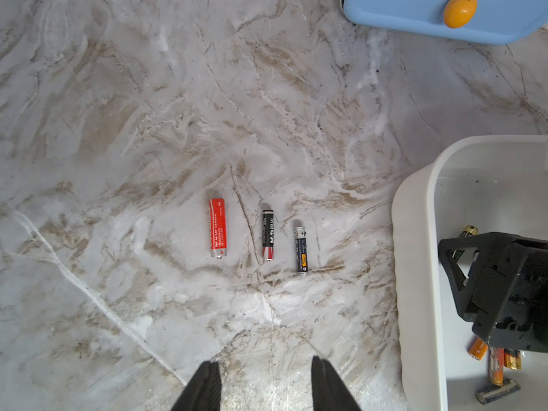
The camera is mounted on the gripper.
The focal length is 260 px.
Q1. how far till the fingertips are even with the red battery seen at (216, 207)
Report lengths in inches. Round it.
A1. about 6 in

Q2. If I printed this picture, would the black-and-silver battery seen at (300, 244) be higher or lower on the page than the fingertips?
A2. higher

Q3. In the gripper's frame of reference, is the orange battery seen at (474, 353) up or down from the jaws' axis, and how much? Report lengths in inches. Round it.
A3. down 5 in

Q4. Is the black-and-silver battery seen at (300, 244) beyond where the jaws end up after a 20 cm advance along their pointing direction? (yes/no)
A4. no

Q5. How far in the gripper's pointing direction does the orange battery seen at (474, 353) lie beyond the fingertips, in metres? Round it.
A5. about 0.11 m

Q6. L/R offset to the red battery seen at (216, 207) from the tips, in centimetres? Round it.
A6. left 4 cm

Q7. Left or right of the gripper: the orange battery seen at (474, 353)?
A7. right

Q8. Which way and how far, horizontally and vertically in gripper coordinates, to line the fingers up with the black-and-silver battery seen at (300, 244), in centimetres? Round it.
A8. right 3 cm, down 3 cm

